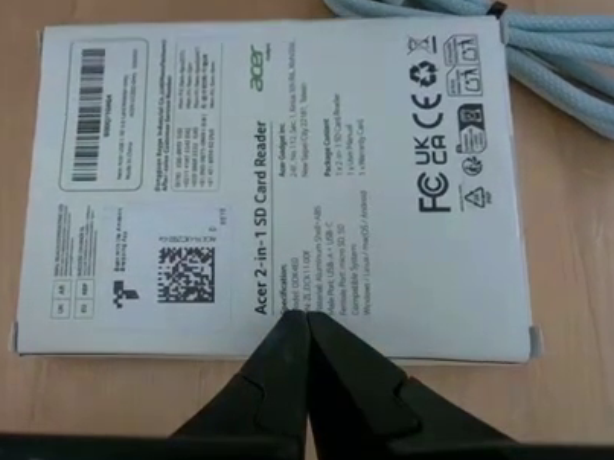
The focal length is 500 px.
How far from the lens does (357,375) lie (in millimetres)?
74

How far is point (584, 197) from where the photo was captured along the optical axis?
0.139m

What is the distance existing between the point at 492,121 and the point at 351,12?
5.3 cm

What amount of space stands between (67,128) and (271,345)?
0.077 meters

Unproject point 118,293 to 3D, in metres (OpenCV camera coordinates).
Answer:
(-0.043, 0.014, 0.108)

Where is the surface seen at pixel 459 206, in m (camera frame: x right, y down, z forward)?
(0.034, -0.005, 0.118)

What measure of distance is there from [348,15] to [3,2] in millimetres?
107

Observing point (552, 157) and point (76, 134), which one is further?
point (552, 157)

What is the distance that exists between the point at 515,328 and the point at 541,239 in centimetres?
3.2

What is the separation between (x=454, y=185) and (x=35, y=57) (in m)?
0.124

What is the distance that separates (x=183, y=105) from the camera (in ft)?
0.395

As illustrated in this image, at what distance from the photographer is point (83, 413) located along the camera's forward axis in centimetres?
11.3

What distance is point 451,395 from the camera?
0.122 metres

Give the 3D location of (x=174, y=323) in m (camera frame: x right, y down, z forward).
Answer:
(-0.030, 0.021, 0.107)

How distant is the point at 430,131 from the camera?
0.402 ft

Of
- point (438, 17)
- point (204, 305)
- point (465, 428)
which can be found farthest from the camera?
point (438, 17)

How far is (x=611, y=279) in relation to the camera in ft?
0.436

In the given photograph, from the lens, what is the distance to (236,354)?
10.7 cm

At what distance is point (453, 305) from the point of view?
0.113 meters

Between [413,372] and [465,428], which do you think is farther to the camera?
[413,372]

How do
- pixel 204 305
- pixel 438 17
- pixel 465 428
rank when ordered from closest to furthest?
pixel 465 428 < pixel 204 305 < pixel 438 17

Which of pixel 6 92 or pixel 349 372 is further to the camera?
pixel 6 92

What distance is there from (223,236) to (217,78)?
0.041 metres
